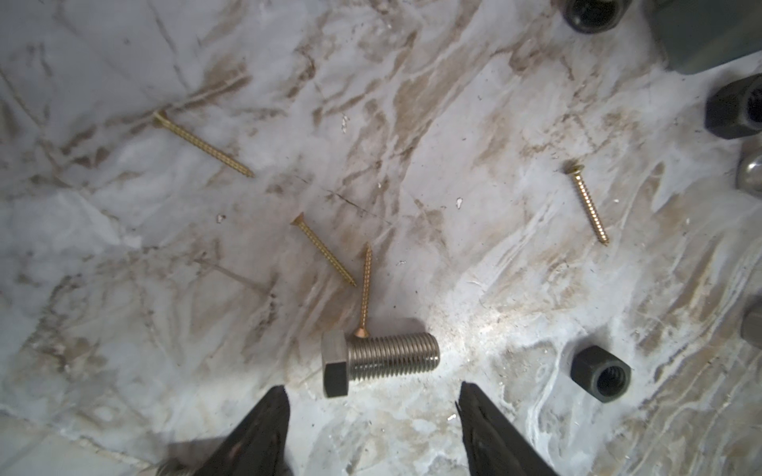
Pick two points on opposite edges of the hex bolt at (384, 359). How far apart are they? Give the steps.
Actual size ≈ 4.9 cm
Edges: (322, 364), (439, 356)
Size in pixels = √((439 - 322)² + (364 - 356)²) = 117 px
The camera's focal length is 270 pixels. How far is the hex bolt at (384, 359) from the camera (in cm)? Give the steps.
Depth = focal length × actual size / size in pixels = 270 × 4.9 / 117 = 11.3 cm
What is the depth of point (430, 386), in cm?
13.2
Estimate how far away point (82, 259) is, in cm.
11.1
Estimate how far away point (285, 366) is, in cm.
12.5
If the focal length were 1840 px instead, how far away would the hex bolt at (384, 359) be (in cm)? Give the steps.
Depth = focal length × actual size / size in pixels = 1840 × 4.9 / 117 = 77.1 cm
